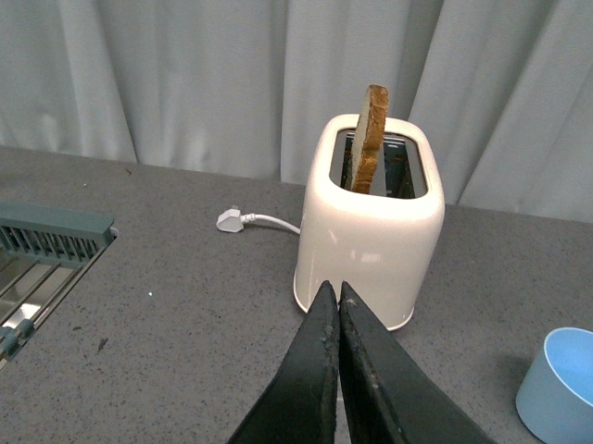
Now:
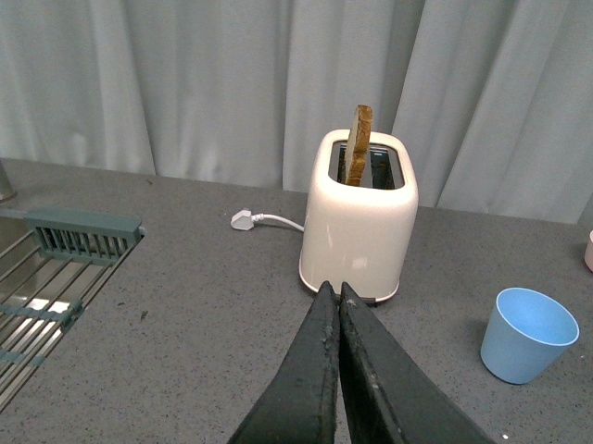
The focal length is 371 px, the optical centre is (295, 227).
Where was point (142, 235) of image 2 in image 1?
[114, 236]
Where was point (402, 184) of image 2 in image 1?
[424, 190]
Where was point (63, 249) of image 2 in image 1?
[27, 249]
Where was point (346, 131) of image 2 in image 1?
[355, 117]
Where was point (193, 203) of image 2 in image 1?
[176, 198]
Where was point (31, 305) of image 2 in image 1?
out of view
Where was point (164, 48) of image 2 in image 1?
[138, 13]
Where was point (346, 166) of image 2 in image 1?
[354, 162]
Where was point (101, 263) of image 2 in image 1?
[70, 265]
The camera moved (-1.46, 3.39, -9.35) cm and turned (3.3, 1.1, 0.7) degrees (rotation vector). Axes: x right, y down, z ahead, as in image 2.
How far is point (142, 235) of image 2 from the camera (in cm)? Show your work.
Match in image 1: (114, 236)
Lens distortion: small
Corrected for the turn = (114, 236) rotated by (-3.3, -1.1, -0.7) degrees = (105, 260)
Disparity in x = 105 - 142 = -37 px
Pixels from centre = 105 - 295 = -190 px
Depth = (focal length × move right - pixels from centre × move ahead) / disparity = (371 × (-1.46) - (-190) × (-9.35)) / (-37) = (-541.66 - 1776.5) / (-37) = -2318.16 / (-37) = 62.7 cm
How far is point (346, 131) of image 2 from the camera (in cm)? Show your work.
Match in image 1: (355, 117)
Lens distortion: small
Corrected for the turn = (355, 117) rotated by (-3.3, -1.1, -0.7) degrees = (346, 139)
Disparity in y = 139 - 131 = 8 px, too small to triangulate
Depth ≈ 55.3 cm
